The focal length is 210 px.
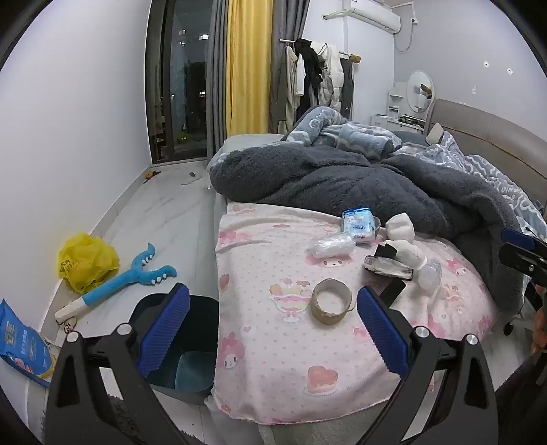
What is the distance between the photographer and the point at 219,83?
1.588 meters

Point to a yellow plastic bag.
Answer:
[87, 262]

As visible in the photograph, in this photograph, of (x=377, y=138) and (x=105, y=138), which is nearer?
(x=377, y=138)

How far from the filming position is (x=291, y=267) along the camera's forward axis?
0.921 ft

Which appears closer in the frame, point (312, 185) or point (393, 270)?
point (393, 270)

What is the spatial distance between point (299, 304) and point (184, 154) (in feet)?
7.964

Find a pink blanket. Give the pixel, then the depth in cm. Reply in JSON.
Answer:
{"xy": [274, 342], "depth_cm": 19.9}

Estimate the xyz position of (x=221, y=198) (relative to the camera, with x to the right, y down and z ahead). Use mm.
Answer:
(-131, -74, 530)

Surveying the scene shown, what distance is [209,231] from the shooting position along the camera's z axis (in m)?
1.134

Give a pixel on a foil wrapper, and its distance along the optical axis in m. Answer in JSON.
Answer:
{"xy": [388, 268], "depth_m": 0.213}

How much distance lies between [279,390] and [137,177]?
2.107 meters

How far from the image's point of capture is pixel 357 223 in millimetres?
339

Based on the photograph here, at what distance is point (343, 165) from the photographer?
0.458 metres

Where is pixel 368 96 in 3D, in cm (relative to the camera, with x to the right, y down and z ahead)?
(119.4, -161.3, 203.3)

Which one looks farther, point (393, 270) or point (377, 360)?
point (393, 270)

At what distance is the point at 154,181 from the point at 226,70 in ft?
4.186

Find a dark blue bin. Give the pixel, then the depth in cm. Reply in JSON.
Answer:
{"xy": [186, 356], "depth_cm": 53.7}

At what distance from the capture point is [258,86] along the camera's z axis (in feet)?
5.599

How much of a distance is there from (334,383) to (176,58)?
108.28 inches

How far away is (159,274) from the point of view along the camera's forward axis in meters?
0.803

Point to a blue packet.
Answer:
[24, 346]

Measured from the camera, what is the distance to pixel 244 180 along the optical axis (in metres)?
0.411

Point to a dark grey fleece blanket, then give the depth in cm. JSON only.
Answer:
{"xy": [342, 178], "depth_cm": 41.0}
